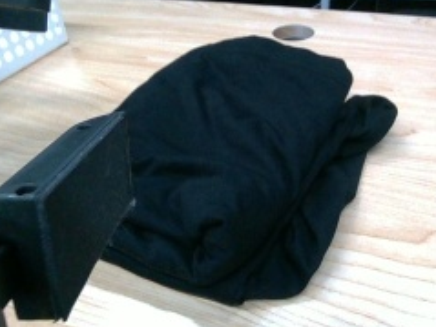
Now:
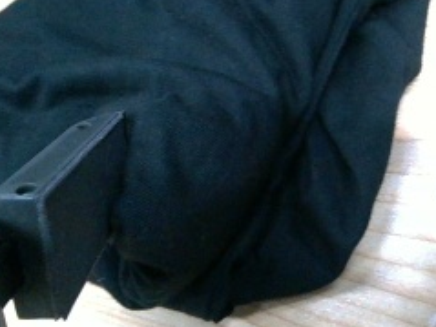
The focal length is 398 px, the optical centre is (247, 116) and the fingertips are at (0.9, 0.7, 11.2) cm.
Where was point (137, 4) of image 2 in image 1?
[205, 130]
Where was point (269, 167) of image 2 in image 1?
[272, 226]
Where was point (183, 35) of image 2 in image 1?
[234, 152]
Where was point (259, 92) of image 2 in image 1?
[276, 185]
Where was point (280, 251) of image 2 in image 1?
[271, 274]
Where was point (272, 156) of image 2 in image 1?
[276, 220]
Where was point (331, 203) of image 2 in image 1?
[302, 250]
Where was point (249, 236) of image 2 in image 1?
[257, 261]
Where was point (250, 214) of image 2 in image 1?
[260, 250]
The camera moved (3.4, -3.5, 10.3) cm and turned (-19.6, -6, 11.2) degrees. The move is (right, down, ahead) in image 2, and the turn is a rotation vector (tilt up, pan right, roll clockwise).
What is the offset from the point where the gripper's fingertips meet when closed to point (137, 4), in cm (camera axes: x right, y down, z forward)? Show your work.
Match in image 1: (205, 130)
Lens distortion: small
Corrected for the turn = (205, 130) rotated by (19.6, 6, -11.2) degrees = (236, -5)
Shift in x = 236 - 137 = 99 px
Pixels from centre = 236 - 247 = -11 px
Depth = (focal length * move right - pixels from centre * move ahead) / shift = (398 * 3.4 - (-11) * 10.3) / 99 = (1353.2 - (-113.3)) / 99 = 1466.5 / 99 = 14.8 cm
Right of the camera = (x - centre x) * depth / focal length = (137 - 247) * 14.8 / 398 = -4.1 cm
Down from the camera = (y - centre y) * depth / focal length = (4 - 116) * 14.8 / 398 = -4.2 cm
Offset = (right, down, depth) - fingertips = (-4.1, -4.2, 14.8) - (0.9, 0.7, 11.2) = (-5.0, -4.9, 3.6) cm
Between the fingers? no
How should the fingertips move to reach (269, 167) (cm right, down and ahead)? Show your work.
Match in image 1: (272, 226)
Lens distortion: small
Corrected for the turn = (272, 226) rotated by (19.6, 6, -11.2) degrees = (320, 78)
Shift in y = 78 - 167 = -89 px
Pixels from centre = 78 - 116 = -38 px
Depth = (focal length * move down - pixels from centre * move ahead) / shift = (398 * (-3.5) - (-38) * 10.3) / (-89) = (-1393 - (-391.4)) / (-89) = -1001.6 / (-89) = 11.3 cm
Right of the camera = (x - centre x) * depth / focal length = (269 - 247) * 11.3 / 398 = 0.6 cm
Down from the camera = (y - centre y) * depth / focal length = (167 - 116) * 11.3 / 398 = 1.4 cm
Offset = (right, down, depth) - fingertips = (0.6, 1.4, 11.3) - (0.9, 0.7, 11.2) = (-0.3, 0.7, 0.1) cm
Between the fingers? yes
